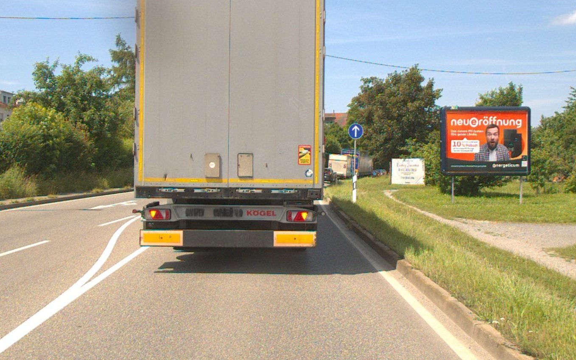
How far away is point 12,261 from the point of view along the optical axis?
10.2 meters

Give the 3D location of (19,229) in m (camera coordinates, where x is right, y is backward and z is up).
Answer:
(-5.73, -14.55, -1.00)

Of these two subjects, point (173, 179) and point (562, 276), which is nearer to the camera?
point (173, 179)

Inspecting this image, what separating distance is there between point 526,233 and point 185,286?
14.0 metres

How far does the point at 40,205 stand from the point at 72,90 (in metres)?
12.9

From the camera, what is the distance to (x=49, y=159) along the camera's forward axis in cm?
2705

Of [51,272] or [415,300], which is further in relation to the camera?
[51,272]

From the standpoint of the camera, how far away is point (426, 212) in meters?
24.6

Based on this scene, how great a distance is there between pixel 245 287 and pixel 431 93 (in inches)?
1803

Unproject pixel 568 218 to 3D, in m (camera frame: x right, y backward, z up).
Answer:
(10.04, -24.83, -1.29)

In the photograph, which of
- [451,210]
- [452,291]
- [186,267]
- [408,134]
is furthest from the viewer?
[408,134]

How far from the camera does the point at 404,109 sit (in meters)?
52.3

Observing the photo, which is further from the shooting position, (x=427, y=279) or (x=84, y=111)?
(x=84, y=111)

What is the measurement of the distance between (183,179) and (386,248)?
12.6 ft

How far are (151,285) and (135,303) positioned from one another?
1159 millimetres

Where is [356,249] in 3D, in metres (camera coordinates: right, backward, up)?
(1.20, -12.13, -1.17)

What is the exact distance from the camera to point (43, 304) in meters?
7.24

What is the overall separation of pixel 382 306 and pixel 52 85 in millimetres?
30200

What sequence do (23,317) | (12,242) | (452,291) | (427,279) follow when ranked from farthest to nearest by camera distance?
(12,242)
(427,279)
(452,291)
(23,317)

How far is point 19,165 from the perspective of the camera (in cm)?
2497

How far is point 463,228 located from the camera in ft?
67.1

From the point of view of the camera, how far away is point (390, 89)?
176 feet

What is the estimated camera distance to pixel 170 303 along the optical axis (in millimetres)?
7294
